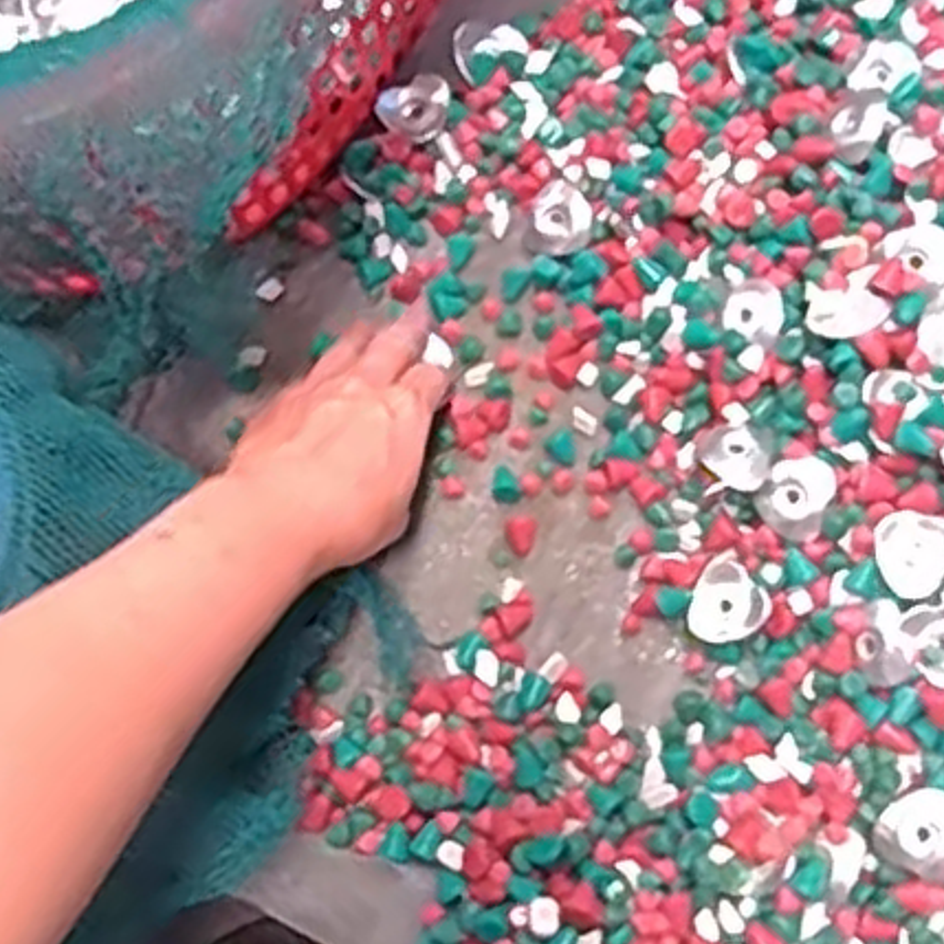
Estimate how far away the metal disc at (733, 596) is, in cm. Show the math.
Edges: (727, 557), (727, 645)
Physical size: about 3.8 cm
Size in the image = 645 - 557 = 88 px
Focal length: about 1290 px
Distance = focal length * physical size / size in the image = 1290 * 3.8 / 88 = 55.7 cm
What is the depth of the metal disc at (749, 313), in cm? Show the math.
Edges: (753, 279), (753, 343)
Physical size: about 2.9 cm
Size in the image = 343 - 279 = 64 px
Distance = focal length * physical size / size in the image = 1290 * 2.9 / 64 = 58.5 cm
